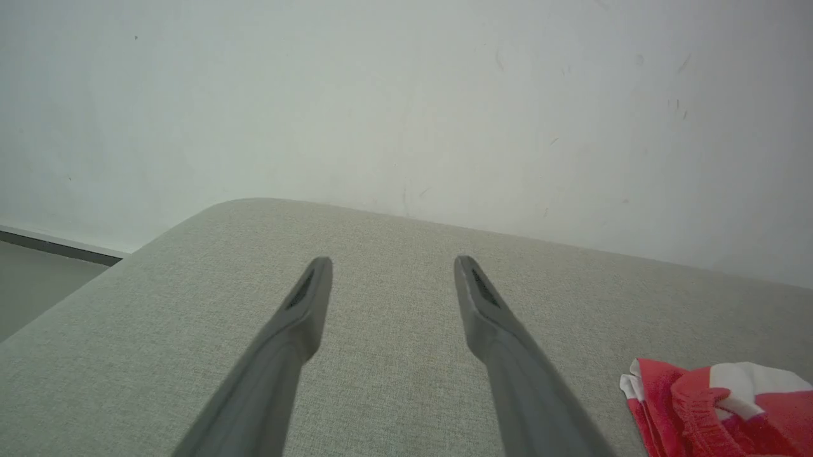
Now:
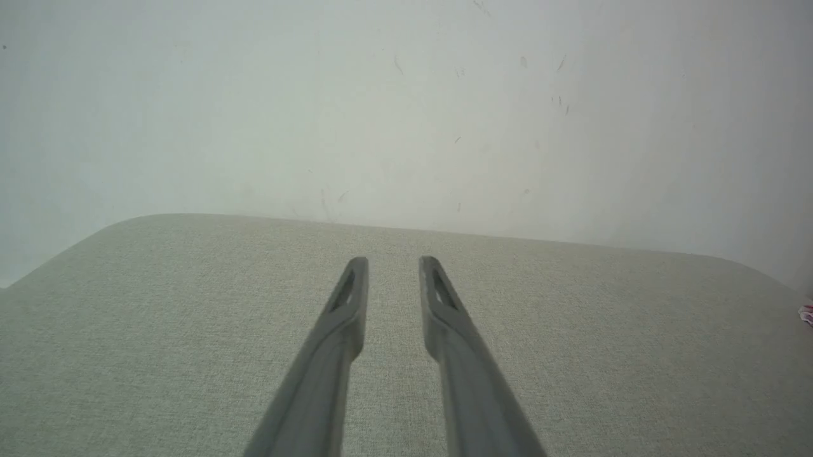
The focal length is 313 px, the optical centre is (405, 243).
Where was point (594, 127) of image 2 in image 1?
[712, 137]
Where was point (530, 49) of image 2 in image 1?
[647, 48]
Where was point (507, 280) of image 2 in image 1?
[609, 300]
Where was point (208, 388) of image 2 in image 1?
[318, 374]
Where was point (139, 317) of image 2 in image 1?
[251, 295]
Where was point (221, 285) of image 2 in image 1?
hidden
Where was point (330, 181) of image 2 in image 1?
[413, 177]
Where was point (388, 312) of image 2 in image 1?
hidden
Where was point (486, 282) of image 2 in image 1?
[586, 300]
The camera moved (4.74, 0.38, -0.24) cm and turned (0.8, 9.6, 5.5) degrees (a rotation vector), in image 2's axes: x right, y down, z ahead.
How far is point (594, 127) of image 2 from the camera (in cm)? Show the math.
Match in image 1: (712, 137)
Lens distortion: too large to triangulate
Estimated depth ≈ 55.2 cm
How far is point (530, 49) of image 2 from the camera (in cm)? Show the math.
Match in image 1: (647, 48)
Lens distortion: too large to triangulate
Estimated depth ≈ 49.0 cm
